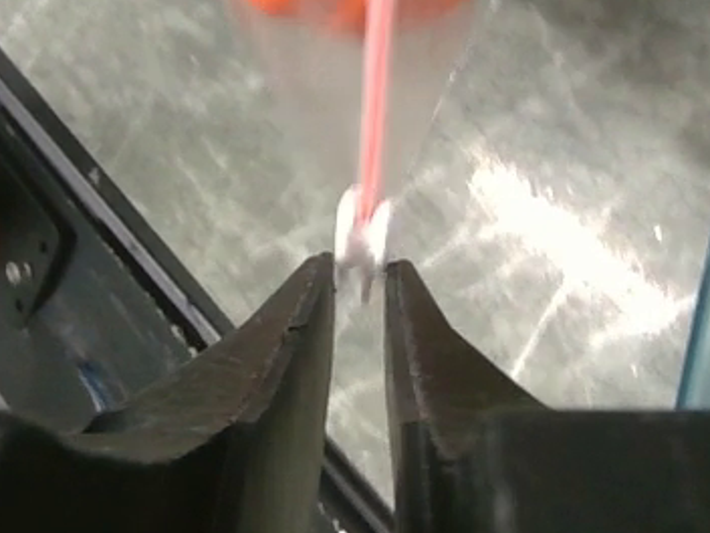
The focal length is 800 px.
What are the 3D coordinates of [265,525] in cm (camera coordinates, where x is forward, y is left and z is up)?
(8.1, 0.9, -2.5)

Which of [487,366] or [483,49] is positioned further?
[483,49]

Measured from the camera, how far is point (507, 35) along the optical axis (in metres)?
0.268

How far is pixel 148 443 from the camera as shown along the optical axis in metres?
0.068

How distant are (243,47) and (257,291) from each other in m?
0.108

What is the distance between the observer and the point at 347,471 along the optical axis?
0.324m

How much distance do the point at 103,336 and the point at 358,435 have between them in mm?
160

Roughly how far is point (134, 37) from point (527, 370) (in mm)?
256

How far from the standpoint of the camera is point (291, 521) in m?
0.100

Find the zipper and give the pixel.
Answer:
(382,3)

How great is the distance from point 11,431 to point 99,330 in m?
0.394

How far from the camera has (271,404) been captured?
3.31 inches

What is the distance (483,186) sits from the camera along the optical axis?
0.913 feet

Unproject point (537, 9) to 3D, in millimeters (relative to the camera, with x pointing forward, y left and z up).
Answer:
(260, -62, 88)

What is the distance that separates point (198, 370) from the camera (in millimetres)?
94

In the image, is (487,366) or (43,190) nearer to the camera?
(487,366)

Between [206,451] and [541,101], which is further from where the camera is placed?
[541,101]

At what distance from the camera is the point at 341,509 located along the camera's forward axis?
1.070 ft
